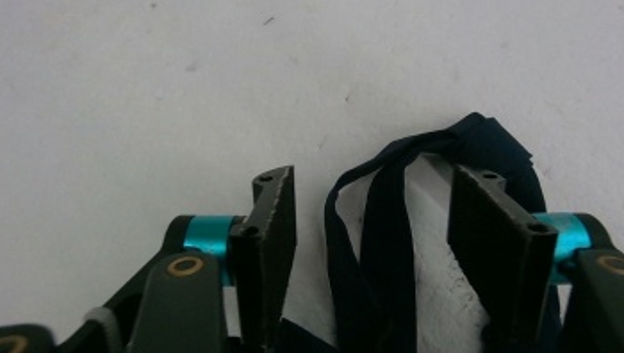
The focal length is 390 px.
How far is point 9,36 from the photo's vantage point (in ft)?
0.48

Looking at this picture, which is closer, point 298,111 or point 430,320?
point 430,320

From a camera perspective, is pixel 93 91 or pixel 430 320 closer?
pixel 430 320

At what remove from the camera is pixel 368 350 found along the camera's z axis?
0.10m

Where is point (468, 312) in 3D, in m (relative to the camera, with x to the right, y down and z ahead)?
(0.045, 0.040, 0.110)

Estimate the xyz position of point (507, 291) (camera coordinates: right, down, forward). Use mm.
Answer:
(36, 21, 70)

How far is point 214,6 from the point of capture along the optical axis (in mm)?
145

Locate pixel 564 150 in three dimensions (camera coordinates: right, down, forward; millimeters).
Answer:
(82, -8, 121)

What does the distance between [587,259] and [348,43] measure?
10.3cm

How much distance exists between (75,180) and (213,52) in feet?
0.20

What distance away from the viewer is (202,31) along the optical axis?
143 mm

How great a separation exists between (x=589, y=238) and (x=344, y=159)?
0.07m

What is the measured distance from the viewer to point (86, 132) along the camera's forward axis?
13.3 cm

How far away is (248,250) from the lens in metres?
0.07

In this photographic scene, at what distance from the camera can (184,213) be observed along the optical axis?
0.12m

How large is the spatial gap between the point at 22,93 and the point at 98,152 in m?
0.04

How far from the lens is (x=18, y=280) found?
4.74 inches

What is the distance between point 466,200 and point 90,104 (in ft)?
0.41

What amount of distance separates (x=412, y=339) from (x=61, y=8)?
0.17m

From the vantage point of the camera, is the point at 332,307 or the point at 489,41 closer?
the point at 332,307

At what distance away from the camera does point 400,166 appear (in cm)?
11.7
